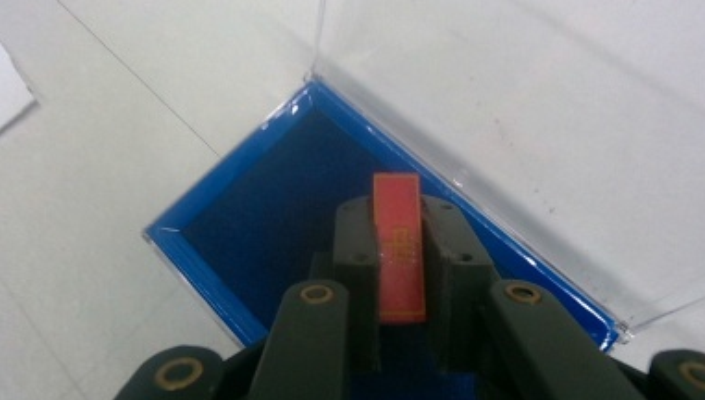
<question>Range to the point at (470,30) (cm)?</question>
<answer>around 17.6 centimeters</answer>
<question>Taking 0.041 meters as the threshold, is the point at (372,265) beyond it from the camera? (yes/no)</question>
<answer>yes</answer>
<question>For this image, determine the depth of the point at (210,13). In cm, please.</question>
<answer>around 19.0 centimeters</answer>
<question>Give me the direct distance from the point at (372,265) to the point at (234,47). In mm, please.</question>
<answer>around 145 millimeters</answer>
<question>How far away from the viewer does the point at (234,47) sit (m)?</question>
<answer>around 0.183 meters</answer>
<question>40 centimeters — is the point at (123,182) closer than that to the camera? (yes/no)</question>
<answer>yes</answer>
